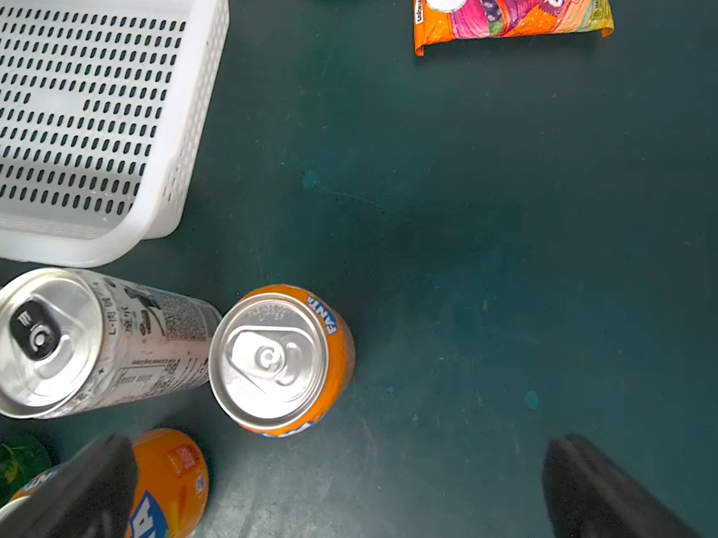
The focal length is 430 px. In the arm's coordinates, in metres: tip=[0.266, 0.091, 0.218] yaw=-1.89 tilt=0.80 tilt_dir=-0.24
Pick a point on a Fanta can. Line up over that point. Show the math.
Fanta can: pixel (280, 358)
Going straight down, the gripper lands at: (355, 407)
Error right in the picture ≈ -0.032 m
Error up in the picture ≈ 0.025 m
Picture right, in the arm's axes = (cos(yaw), sin(yaw)) = (cos(-1.89), sin(-1.89)) = (-0.314, -0.949)
Picture up, in the arm's axes = (-sin(yaw), cos(yaw)) = (0.949, -0.314)
Move = error right × picture right + error up × picture up = -0.032 × (-0.314, -0.949) + 0.025 × (0.949, -0.314) = (0.034, 0.023) m
New position = tip + move = (0.266, 0.091) + (0.034, 0.023) = (0.300, 0.114) m
Distance to move = √(0.034² + 0.023²) = 0.041 m
Lined up already (within 0.02 m)? 0.041 ≥ 0.02, so no
